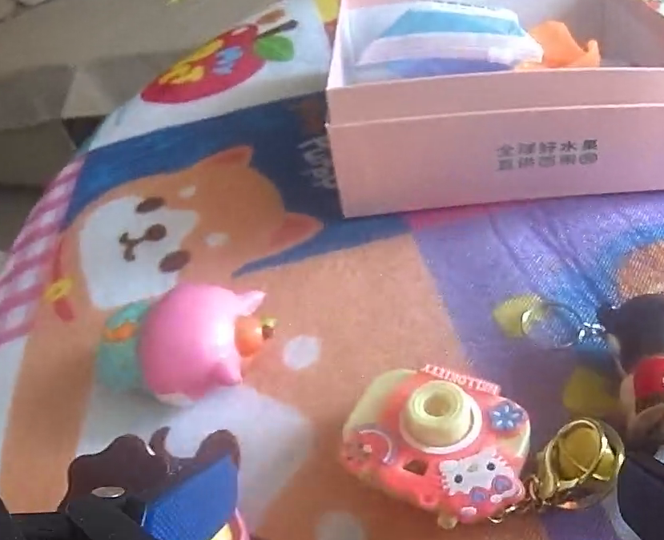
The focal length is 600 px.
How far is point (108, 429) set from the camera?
22.2 centimetres

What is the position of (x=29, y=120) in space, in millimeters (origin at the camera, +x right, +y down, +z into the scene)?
(-742, -365, 1293)

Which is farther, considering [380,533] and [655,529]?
[380,533]

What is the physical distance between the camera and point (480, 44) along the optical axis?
296mm

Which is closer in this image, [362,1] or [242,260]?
[242,260]

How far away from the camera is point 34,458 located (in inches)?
8.52

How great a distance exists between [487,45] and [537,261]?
12.5cm

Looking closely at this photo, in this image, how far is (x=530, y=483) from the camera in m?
0.167

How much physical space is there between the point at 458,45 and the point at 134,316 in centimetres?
21.1

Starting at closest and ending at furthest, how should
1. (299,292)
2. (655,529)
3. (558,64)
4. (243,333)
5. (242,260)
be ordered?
(655,529) → (243,333) → (299,292) → (242,260) → (558,64)

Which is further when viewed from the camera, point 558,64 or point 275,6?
point 275,6

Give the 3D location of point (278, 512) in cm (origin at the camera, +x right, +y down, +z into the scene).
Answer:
(-1.9, 7.7, 18.2)

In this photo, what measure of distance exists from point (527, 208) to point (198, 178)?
7.64 inches

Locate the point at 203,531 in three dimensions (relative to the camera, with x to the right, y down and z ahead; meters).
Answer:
(-0.028, 0.053, 0.113)

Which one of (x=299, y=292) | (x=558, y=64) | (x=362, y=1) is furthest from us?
(x=362, y=1)

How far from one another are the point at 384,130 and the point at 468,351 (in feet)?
0.344

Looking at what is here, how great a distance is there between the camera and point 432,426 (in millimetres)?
166

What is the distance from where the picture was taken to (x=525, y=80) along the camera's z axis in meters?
0.243

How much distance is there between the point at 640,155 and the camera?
25.8 centimetres

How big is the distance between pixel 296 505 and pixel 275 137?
255 millimetres

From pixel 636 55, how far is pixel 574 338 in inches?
9.80

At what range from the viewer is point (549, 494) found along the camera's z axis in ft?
0.528

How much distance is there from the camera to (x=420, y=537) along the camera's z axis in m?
0.166
